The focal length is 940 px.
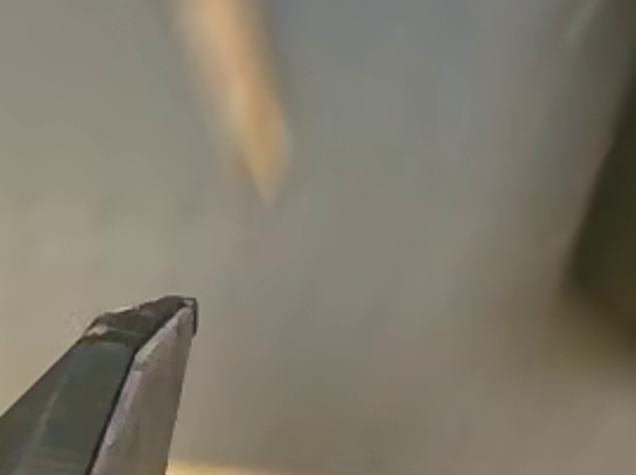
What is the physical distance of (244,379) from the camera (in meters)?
0.351

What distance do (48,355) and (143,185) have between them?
87mm

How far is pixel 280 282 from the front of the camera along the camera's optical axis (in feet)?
1.047

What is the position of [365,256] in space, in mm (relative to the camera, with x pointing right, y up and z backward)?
(16, -7, -313)

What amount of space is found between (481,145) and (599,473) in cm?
18.5

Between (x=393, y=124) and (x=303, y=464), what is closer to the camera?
(x=393, y=124)

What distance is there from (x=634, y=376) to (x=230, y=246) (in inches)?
6.58

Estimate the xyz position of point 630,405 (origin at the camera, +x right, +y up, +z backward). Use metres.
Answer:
(0.126, -0.068, -0.364)

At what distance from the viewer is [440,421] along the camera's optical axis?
370 mm

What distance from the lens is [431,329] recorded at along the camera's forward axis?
1.102 ft

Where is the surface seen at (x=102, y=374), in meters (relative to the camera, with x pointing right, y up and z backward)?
(-0.022, -0.014, -0.096)

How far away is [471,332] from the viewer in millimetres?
336

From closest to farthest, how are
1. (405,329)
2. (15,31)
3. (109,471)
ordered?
(109,471), (15,31), (405,329)

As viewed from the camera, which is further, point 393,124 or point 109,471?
point 393,124

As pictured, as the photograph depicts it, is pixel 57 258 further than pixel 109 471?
Yes

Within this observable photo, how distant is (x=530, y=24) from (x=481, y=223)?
71 mm

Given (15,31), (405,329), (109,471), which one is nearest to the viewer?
(109,471)

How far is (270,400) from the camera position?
360mm

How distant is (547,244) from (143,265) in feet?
0.442

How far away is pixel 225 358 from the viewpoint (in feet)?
1.126

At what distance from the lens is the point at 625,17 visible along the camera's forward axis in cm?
25.7

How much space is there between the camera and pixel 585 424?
0.371m

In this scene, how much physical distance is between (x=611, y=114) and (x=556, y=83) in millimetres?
21
